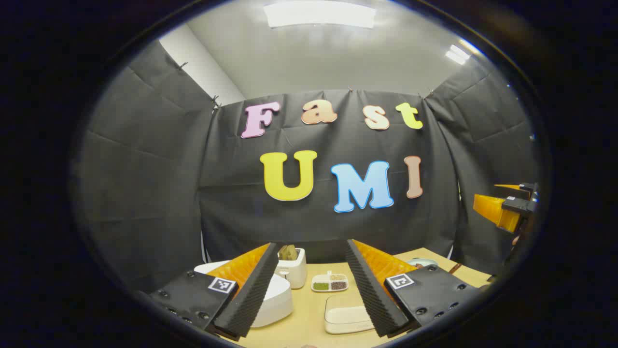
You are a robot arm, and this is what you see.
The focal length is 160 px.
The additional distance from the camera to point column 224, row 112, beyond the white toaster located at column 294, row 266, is 24 in.
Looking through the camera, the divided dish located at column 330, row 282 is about 22 in away.
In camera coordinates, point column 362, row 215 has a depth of 33 in.
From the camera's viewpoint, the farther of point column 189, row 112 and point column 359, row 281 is point column 189, row 112.
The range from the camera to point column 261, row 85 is 98 in.
